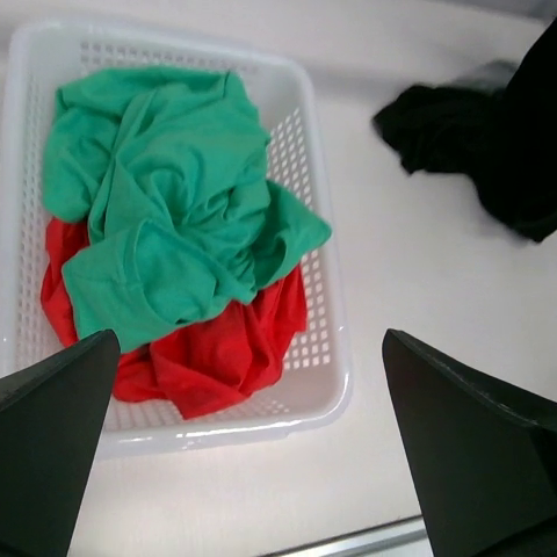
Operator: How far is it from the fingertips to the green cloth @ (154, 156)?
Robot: 239 millimeters.
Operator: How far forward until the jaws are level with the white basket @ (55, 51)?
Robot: 310 millimeters.
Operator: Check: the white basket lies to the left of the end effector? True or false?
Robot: True.
